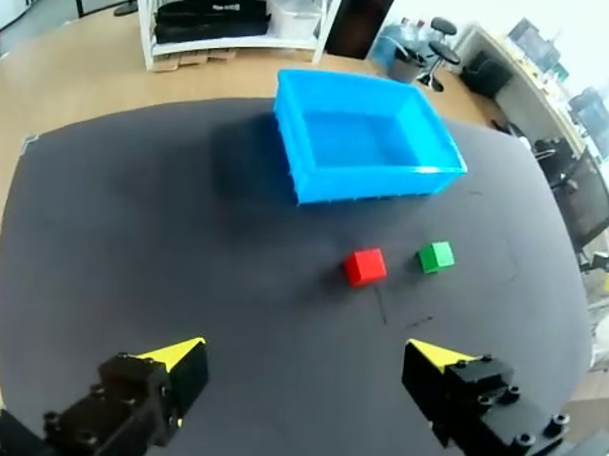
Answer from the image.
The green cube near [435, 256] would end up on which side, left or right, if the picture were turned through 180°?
Left.

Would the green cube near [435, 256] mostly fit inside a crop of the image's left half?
No.

